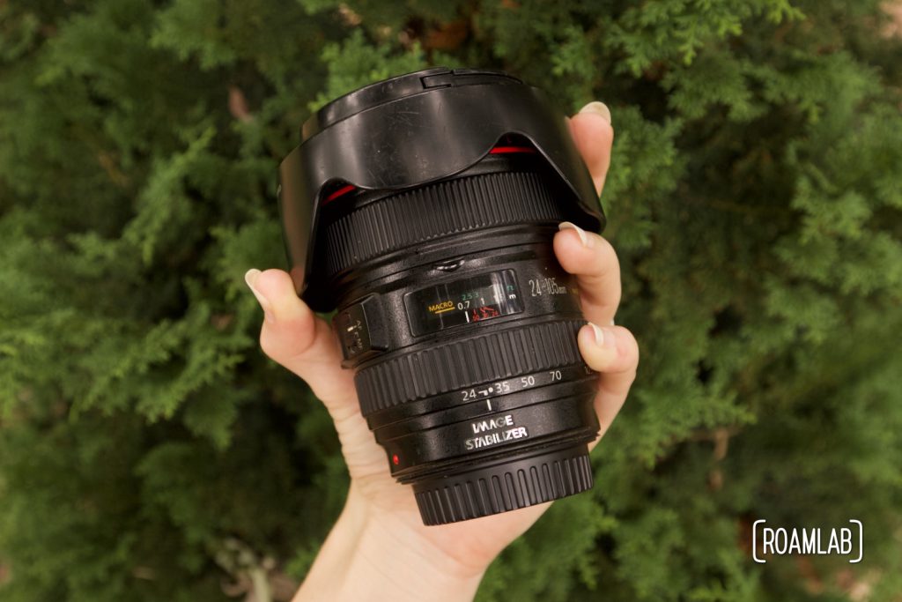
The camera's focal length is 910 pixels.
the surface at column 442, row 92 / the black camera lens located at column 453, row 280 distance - 6 cm
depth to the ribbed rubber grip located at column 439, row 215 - 32 cm
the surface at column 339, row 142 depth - 31 cm
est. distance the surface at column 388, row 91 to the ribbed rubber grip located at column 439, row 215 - 5 cm
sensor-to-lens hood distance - 31 cm
